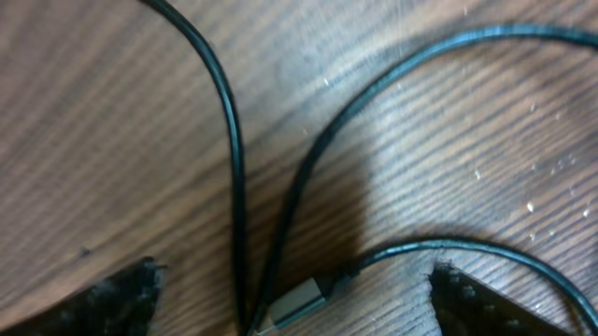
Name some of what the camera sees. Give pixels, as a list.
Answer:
- thin black cables (236, 161)

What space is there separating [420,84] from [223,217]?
88mm

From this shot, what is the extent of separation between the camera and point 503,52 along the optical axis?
0.351 feet

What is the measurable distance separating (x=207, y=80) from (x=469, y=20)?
97 millimetres

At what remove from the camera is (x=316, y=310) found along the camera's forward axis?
11.7cm

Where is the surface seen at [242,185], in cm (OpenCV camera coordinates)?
(-2.2, 0.6, 11.5)

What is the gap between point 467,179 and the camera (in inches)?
4.36

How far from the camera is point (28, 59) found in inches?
4.60

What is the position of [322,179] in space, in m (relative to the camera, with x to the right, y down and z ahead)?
(0.009, 0.004, 0.114)

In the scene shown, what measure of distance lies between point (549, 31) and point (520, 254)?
8.0cm

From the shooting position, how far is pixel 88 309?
2.50 inches

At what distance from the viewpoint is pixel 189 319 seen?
0.12 meters

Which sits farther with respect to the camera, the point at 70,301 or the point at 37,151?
the point at 37,151

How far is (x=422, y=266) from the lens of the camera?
0.11 metres

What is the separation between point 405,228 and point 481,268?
0.03 m

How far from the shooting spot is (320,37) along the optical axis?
0.11 meters
